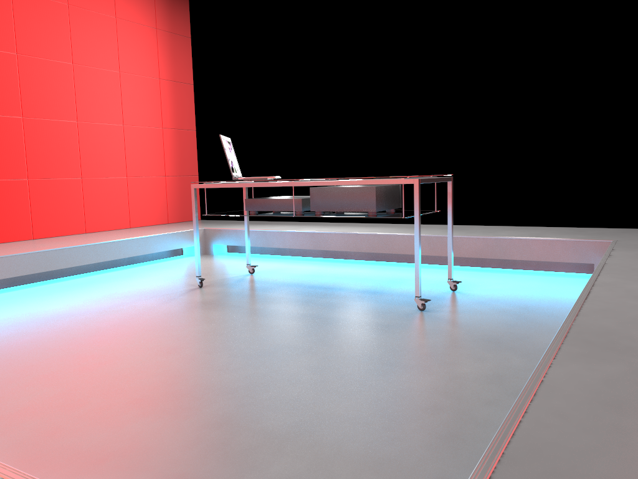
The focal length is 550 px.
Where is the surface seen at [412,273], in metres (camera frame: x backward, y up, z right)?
(-3.91, -0.24, 0.66)

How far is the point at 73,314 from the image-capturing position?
300 centimetres

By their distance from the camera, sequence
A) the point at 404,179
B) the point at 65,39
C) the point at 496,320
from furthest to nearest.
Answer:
the point at 65,39
the point at 404,179
the point at 496,320

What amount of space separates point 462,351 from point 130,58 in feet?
15.0

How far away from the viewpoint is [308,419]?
1608 mm

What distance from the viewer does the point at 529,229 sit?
425 cm

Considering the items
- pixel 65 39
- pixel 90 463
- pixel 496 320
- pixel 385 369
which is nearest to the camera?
pixel 90 463

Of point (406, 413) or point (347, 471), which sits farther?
point (406, 413)

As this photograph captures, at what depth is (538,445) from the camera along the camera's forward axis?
910 mm

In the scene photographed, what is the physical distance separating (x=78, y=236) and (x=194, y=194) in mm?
1752

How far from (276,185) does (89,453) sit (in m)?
2.00

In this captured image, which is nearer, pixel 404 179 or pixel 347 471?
pixel 347 471

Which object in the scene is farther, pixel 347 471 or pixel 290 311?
pixel 290 311

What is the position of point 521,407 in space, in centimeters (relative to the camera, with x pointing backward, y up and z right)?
(-105, -32, 38)

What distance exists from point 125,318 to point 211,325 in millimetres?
517

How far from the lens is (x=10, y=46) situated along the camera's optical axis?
439 centimetres

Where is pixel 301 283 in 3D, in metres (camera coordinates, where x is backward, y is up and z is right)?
(-3.67, -0.29, -0.12)

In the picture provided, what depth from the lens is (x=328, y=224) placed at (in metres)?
5.24

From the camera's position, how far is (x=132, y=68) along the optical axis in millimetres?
5405

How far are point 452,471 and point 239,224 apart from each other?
4364 mm

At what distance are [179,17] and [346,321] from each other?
456 centimetres

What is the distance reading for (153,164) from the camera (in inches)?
223

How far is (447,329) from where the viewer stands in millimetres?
2486
